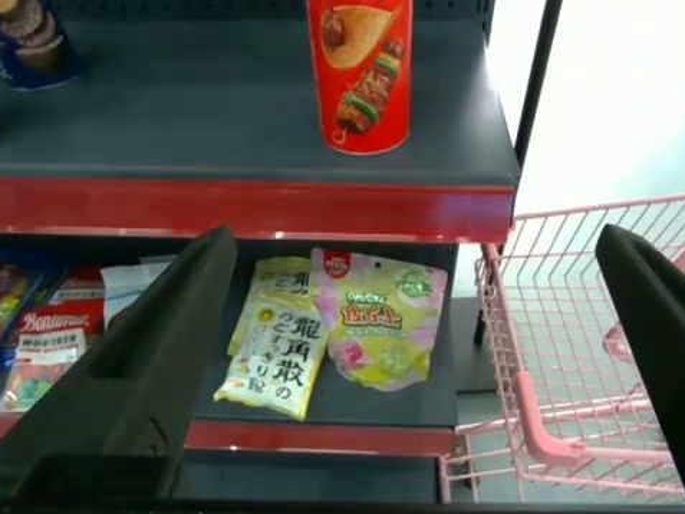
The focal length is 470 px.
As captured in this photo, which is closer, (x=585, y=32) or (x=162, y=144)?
(x=162, y=144)

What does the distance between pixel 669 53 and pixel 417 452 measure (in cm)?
293.4

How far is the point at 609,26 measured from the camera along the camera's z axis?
273.9cm

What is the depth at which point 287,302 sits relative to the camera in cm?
74.2

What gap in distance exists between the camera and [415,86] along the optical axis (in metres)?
0.40

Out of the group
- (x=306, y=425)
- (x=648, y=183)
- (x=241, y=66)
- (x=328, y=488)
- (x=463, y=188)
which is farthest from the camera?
(x=648, y=183)

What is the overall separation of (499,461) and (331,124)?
3.216 feet

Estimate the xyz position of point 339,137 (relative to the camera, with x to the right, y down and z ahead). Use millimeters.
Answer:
(-2, -84, 334)

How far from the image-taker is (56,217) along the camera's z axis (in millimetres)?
361

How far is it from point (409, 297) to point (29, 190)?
0.38 meters

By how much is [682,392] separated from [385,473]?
0.96 metres

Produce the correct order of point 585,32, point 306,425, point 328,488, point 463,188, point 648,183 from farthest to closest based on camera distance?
point 585,32 > point 648,183 > point 328,488 > point 306,425 > point 463,188

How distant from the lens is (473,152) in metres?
0.33

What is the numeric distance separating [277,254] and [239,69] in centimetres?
40.4

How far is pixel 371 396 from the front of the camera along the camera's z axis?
2.151ft

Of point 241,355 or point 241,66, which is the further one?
point 241,355

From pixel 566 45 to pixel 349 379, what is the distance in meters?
2.71

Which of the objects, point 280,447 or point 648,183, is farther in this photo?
point 648,183

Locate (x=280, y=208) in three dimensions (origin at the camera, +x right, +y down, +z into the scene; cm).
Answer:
(-4.3, -3.3, 33.7)

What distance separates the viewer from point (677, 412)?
0.09 meters

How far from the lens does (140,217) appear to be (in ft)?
1.16

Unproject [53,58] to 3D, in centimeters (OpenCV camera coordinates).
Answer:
(-25.3, -17.5, 43.5)

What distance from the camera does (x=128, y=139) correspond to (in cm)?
37.0
